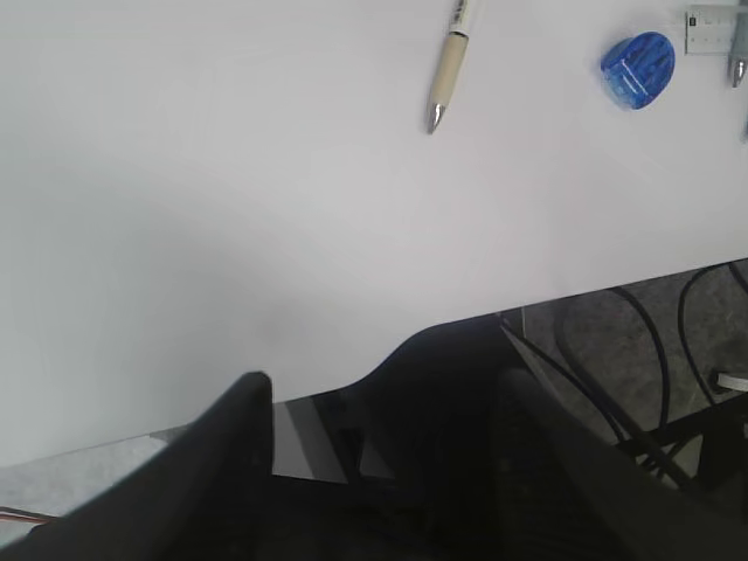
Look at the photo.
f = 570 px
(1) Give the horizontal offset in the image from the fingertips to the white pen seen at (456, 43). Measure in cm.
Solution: right: 4 cm
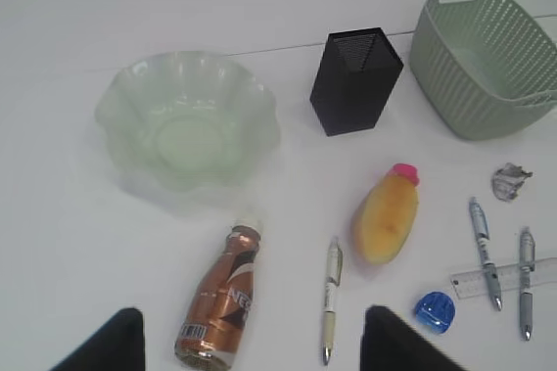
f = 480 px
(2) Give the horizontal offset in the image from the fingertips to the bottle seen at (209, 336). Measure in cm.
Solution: left: 4 cm
